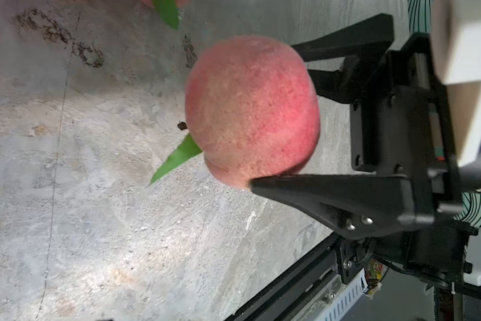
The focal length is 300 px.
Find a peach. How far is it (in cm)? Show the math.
Location: (252, 104)
Endpoints: (229, 39), (272, 174)
Apparent size = sqrt((272 - 229)^2 + (174 - 39)^2) = 142 px
Actual size: about 7.6 cm
Distance = focal length * actual size / apparent size = 300 * 7.6 / 142 = 16.1 cm
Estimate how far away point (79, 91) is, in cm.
22.4
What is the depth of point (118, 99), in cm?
24.1
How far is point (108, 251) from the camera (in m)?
0.241
